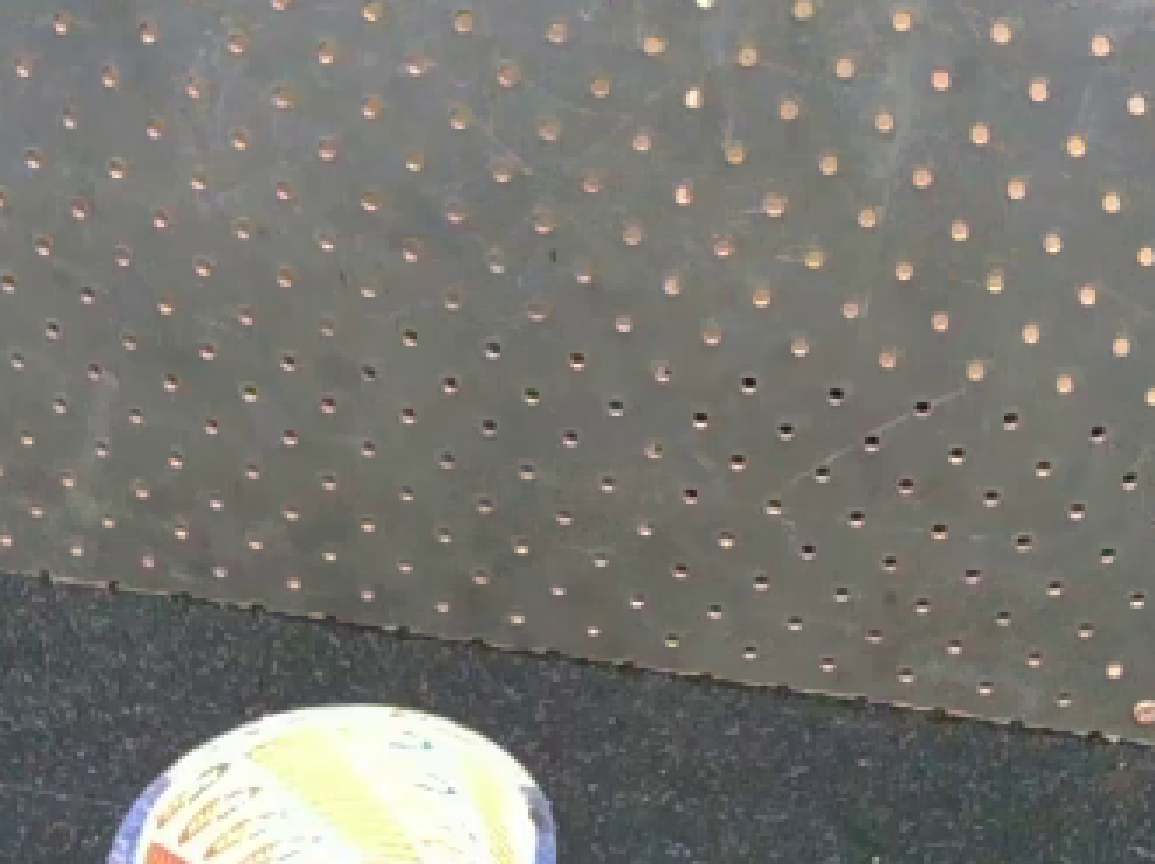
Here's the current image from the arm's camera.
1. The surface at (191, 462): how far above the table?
Its height is 5.2 centimetres.
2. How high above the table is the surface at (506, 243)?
It's 13.6 centimetres up.
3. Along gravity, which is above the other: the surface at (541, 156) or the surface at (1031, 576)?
The surface at (541, 156) is higher.
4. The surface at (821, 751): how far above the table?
Its height is 0.0 centimetres.
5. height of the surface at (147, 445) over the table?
Its height is 5.6 centimetres.
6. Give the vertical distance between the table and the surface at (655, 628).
It's 1.6 centimetres up.
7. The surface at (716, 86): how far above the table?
Its height is 18.5 centimetres.
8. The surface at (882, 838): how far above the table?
Its height is 0.0 centimetres.
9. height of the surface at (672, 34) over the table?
It's 19.6 centimetres up.
